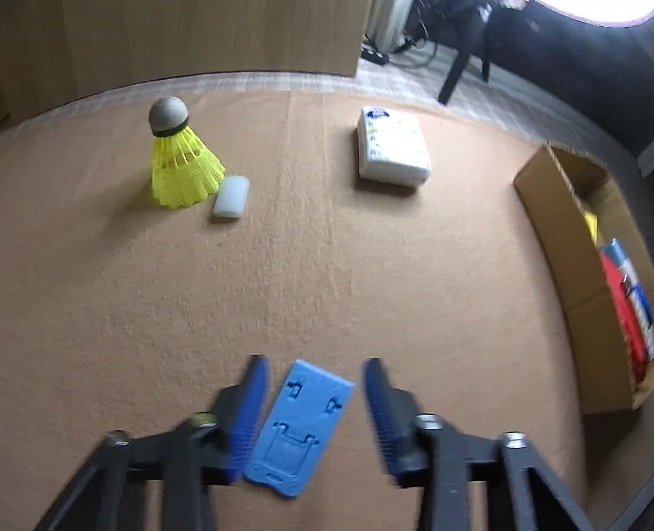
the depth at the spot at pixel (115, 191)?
235 mm

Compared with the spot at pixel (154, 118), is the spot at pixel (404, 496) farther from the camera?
no

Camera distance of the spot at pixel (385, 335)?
198 mm

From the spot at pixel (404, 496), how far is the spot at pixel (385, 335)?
115 mm

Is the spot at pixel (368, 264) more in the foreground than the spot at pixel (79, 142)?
yes

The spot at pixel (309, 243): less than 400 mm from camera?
yes

